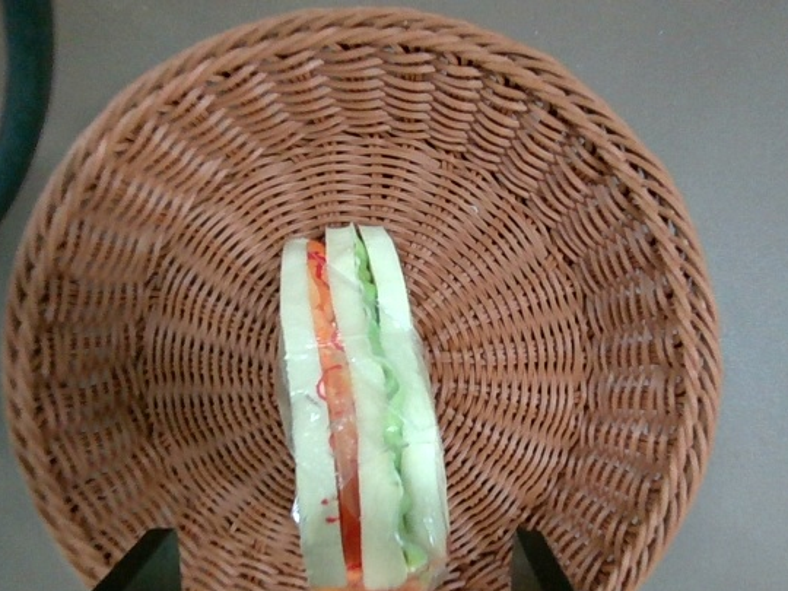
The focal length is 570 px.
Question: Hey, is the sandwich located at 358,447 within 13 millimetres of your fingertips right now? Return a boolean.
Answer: False

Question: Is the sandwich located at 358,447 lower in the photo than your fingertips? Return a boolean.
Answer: False

